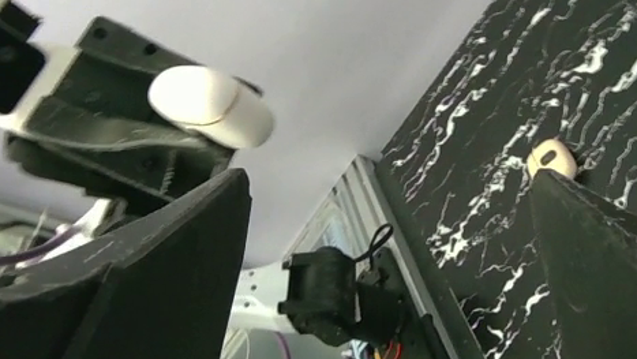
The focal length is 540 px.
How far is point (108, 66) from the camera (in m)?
0.28
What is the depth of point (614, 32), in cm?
56.3
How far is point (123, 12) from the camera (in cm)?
69.1
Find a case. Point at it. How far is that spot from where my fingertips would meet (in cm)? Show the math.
Where the fingertips would meet: at (386, 173), depth ≈ 14.9 cm
Case: at (210, 107), depth ≈ 20.7 cm
Ahead = object depth - fingertip depth = 20.7 - 14.9 = 5.8 cm
Right of the fingertips ≈ -6.9 cm
Down from the fingertips ≈ -1.8 cm
Distance = √(ahead² + right² + down²) = √(5.8² + (-6.9)² + (-1.8)²) = 9.2 cm
